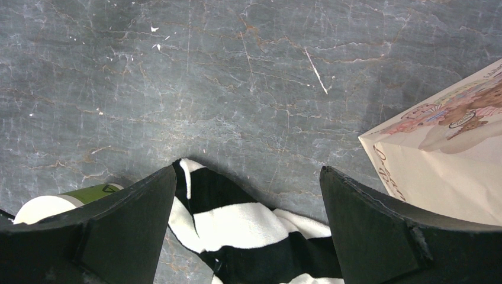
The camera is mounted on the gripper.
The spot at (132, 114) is 0.0 cm above the table.
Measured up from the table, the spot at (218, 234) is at 4.2 cm.
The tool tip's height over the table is 21.0 cm.
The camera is 35.7 cm above the table.
